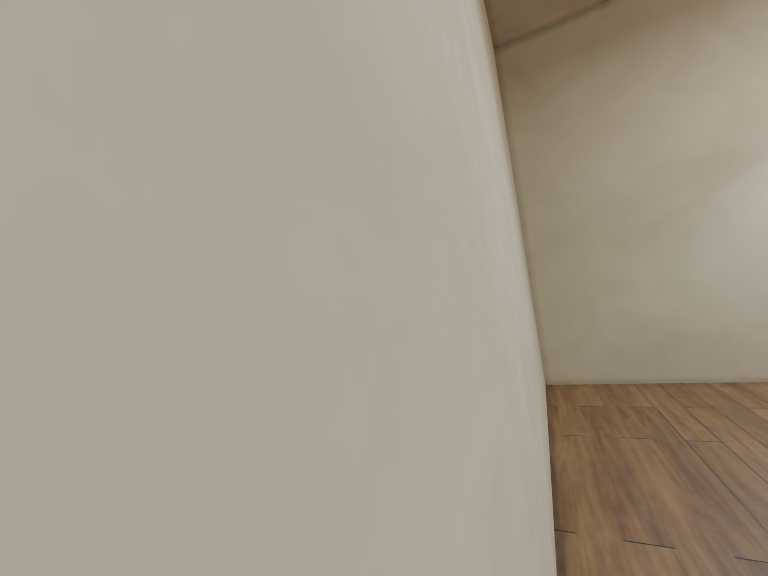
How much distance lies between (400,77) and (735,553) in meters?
1.397

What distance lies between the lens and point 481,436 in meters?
0.304

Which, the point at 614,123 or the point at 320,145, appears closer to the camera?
the point at 320,145

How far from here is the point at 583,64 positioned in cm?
227.4

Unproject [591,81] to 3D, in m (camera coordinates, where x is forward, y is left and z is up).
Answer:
(2.257, -1.416, 1.409)

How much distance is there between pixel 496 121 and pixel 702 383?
2.087 meters

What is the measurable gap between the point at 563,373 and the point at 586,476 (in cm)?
121.6

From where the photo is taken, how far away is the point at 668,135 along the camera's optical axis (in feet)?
6.864

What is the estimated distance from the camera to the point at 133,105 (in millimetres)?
66

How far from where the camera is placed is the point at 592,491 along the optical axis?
119.1 cm

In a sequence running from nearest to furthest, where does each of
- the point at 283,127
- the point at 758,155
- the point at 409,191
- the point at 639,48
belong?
the point at 283,127 < the point at 409,191 < the point at 758,155 < the point at 639,48

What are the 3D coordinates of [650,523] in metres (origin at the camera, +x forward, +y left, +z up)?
(1.008, -0.812, -0.718)

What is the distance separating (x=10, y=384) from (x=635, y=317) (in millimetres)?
2755

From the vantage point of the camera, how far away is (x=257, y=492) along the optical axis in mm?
79

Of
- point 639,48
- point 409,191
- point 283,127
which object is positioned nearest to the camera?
point 283,127

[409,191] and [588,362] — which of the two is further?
[588,362]

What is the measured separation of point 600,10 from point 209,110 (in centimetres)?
318.6

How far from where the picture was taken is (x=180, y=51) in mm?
77

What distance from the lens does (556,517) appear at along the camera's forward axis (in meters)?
1.088

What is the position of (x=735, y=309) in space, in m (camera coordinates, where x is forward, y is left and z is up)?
(1.983, -2.107, -0.129)

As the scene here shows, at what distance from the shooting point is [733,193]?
1972mm

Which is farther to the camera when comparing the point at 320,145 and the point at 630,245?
the point at 630,245

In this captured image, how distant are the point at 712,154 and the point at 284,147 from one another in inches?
113.38
